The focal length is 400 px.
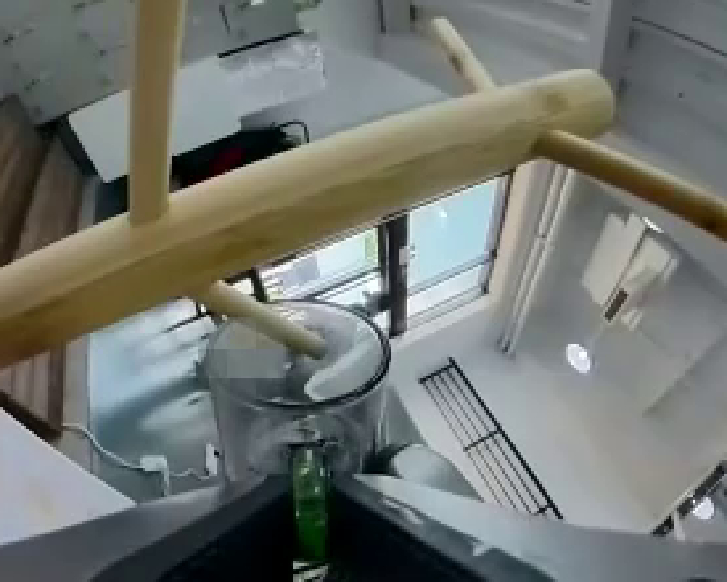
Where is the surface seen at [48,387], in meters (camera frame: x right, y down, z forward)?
(-1.036, 0.336, 1.063)

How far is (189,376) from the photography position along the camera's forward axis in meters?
2.68

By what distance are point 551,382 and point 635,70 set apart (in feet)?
21.26

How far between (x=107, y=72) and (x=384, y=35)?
2.16 meters

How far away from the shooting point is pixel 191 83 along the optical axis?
2121 mm

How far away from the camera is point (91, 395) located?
1.19 metres

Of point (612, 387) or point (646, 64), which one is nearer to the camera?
point (646, 64)

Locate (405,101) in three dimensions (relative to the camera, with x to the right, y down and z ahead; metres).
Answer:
(0.431, -1.776, 3.560)

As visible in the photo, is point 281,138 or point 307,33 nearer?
point 307,33

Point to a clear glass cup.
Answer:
(302,379)

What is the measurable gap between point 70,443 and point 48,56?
2.10m

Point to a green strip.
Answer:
[307, 511]

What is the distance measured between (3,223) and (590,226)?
6.36 meters

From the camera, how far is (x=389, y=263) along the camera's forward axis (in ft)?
18.05

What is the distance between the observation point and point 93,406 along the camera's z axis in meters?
1.18

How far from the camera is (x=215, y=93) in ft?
7.34

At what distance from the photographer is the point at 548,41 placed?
1.96 m

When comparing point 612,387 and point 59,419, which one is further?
point 612,387

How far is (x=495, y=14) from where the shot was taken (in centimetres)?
216.8

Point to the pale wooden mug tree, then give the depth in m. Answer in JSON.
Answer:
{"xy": [159, 231], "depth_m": 0.068}
